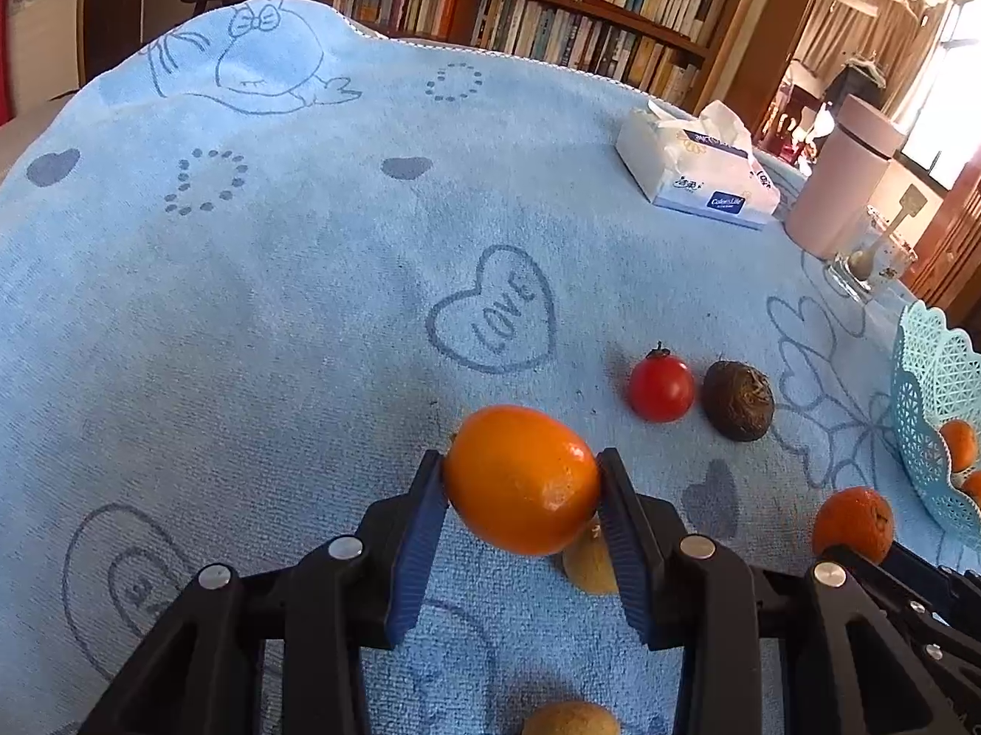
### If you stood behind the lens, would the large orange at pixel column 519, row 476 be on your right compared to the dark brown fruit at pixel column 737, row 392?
No.

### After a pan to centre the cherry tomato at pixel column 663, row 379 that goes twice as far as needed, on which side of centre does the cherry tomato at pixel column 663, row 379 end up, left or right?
Left.

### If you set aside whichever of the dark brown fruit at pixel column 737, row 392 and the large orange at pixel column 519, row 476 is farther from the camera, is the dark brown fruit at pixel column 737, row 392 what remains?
No.

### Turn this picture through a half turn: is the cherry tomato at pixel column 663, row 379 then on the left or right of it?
Left.

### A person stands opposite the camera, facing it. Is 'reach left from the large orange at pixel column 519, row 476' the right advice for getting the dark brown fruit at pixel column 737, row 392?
Yes.

